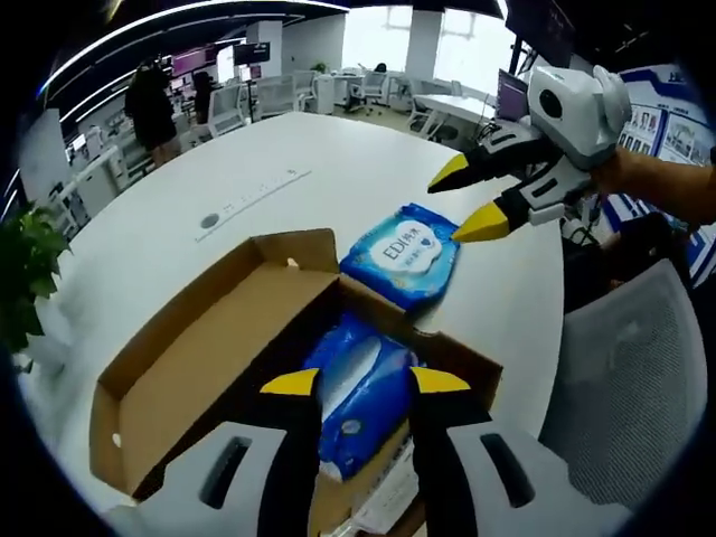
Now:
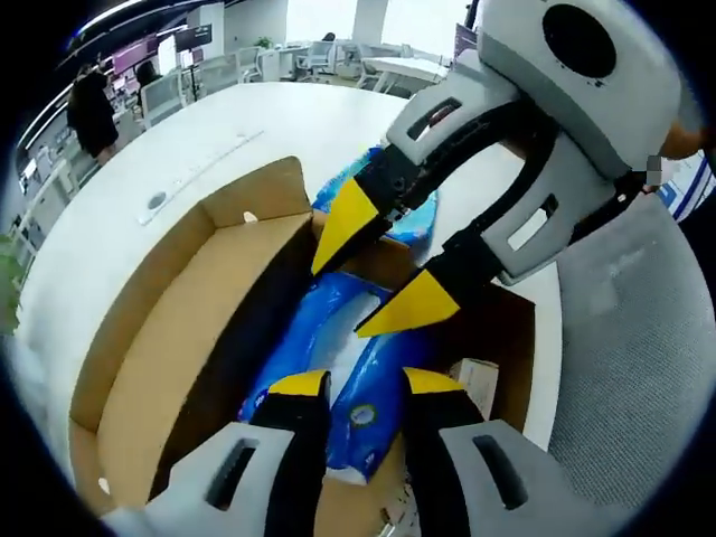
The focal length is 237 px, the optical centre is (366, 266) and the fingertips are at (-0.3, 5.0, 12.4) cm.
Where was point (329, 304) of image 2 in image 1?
[343, 343]
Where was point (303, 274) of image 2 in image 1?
[328, 320]
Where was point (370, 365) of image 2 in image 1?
[364, 391]
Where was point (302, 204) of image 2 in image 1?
[333, 266]
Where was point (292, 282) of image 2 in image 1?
[318, 322]
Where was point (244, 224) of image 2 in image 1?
[287, 266]
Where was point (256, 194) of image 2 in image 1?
[298, 248]
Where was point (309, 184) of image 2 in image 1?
[340, 249]
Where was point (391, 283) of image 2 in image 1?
[392, 334]
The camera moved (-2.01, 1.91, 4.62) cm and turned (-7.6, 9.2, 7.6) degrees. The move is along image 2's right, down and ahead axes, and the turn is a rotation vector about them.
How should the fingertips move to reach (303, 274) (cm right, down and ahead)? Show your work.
In image 1: (328, 320)
Lens distortion: too large to triangulate
Estimated depth ≈ 14.8 cm
Right of the camera = (x - centre x) * depth / focal length = (303 - 366) * 14.8 / 237 = -3.9 cm
Down from the camera = (y - centre y) * depth / focal length = (274 - 266) * 14.8 / 237 = 0.5 cm
Offset = (right, down, depth) - fingertips = (-3.9, 0.5, 14.8) - (-0.3, 5.0, 12.4) = (-3.6, -4.5, 2.4) cm
If I closed now, would that point be between the fingertips? no
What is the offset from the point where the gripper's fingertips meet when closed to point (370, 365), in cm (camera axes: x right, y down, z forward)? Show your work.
In image 1: (364, 391)
Lens distortion: small
With the camera's turn undone = (364, 391) rotated by (7.6, -9.2, -7.6) degrees = (341, 356)
Disparity in x = 341 - 370 = -29 px
Pixels from centre = 341 - 366 = -25 px
Depth = (focal length * move right - pixels from centre * move ahead) / disparity = (237 * (-2.01) - (-25) * 4.62) / (-29) = (-476.37 - (-115.5)) / (-29) = -360.87 / (-29) = 12.4 cm
Right of the camera ≈ 0.2 cm
Down from the camera ≈ 5.5 cm
Offset = (right, down, depth) - fingertips = (0.2, 5.5, 12.4) - (-0.3, 5.0, 12.4) = (0.5, 0.5, 0.0) cm
If I closed now, would that point be between the fingertips? yes
